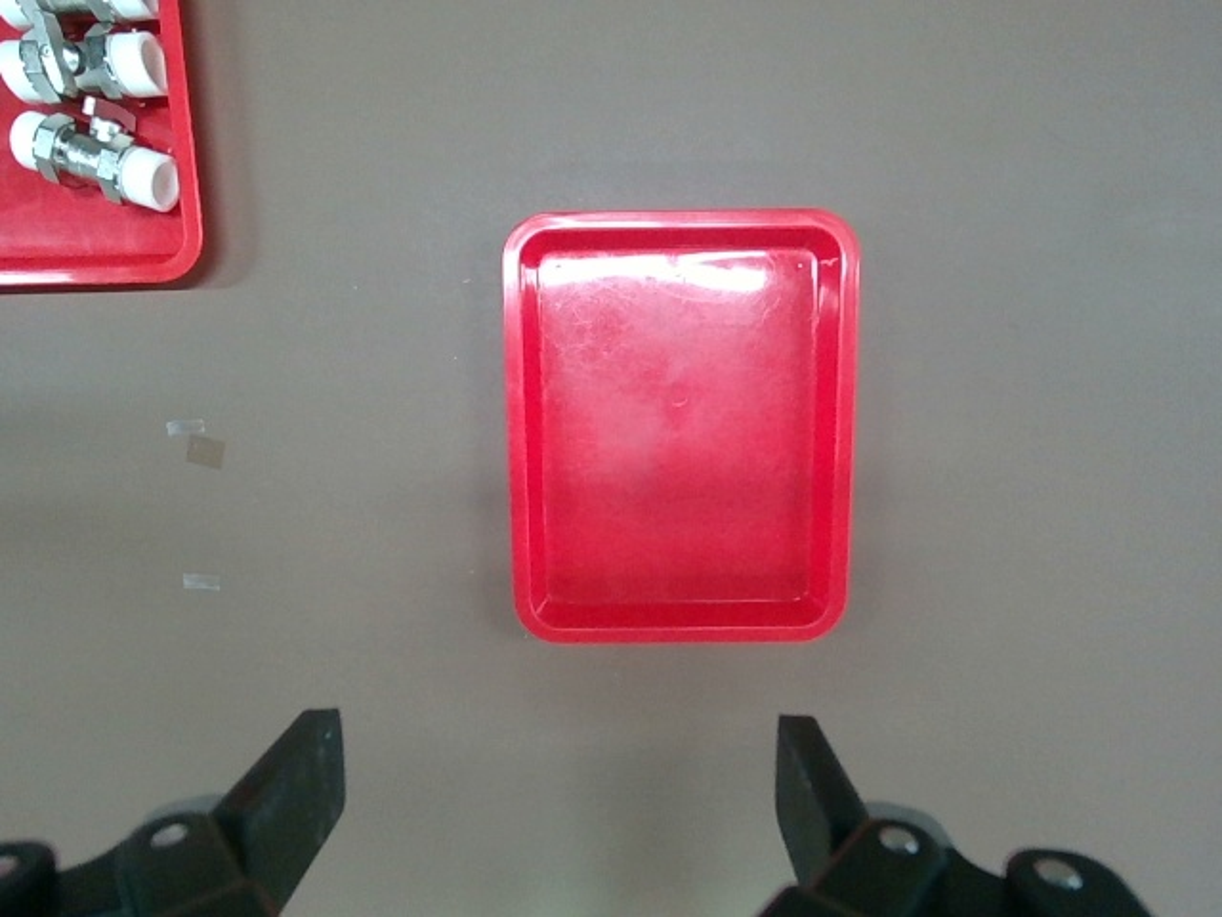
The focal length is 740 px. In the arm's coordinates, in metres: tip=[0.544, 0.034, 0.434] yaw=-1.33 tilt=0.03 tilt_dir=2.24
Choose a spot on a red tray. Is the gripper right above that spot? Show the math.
Red tray: at (680, 344)
Where the gripper would land: (611, 466)
Offset right in the picture ≈ 0.056 m
Offset up in the picture ≈ 0.097 m
Picture right, in the arm's axes = (cos(yaw), sin(yaw)) = (cos(-1.33), sin(-1.33)) = (0.238, -0.971)
Picture up, in the arm's axes = (-sin(yaw), cos(yaw)) = (0.971, 0.238)
Move = offset right × picture right + offset up × picture up = 0.056 × (0.238, -0.971) + 0.097 × (0.971, 0.238) = (0.108, -0.031) m
Goal = tip + move = (0.544, 0.034) + (0.108, -0.031) = (0.652, 0.003) m
Distance to move = √(0.108² + (-0.031)²) = 0.112 m
Lined up (within 0.02 m)? 0.112 ≥ 0.02, so no
